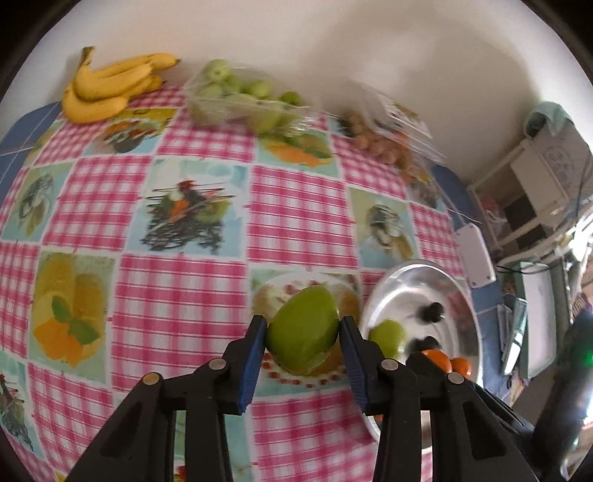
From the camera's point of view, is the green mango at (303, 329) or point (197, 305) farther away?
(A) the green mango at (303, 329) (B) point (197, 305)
B
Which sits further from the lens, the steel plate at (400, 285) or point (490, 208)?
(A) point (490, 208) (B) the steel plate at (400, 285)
A
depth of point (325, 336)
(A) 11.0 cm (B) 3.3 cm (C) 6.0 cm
A
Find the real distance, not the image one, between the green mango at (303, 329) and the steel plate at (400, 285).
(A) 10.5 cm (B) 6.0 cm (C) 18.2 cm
C
